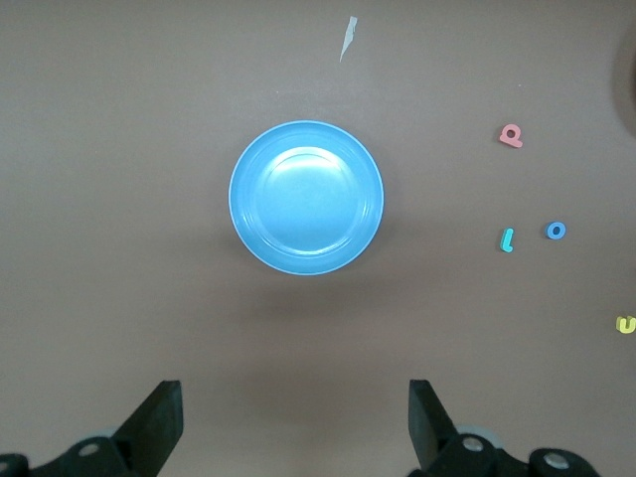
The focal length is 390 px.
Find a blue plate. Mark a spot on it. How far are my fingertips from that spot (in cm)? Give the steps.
Where the fingertips would meet: pixel (296, 388), depth ≈ 16.4 cm
Blue plate: pixel (308, 194), depth ≈ 51.0 cm
Ahead = object depth - fingertip depth = 51.0 - 16.4 = 34.6 cm
Right of the fingertips ≈ -0.6 cm
Down from the fingertips ≈ -12.6 cm
Straight-line distance = √(ahead² + right² + down²) = √(34.6² + (-0.6)² + (-12.6)²) = 36.8 cm
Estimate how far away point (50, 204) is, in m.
0.512
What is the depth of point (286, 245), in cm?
51.9
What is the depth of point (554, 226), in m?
0.524
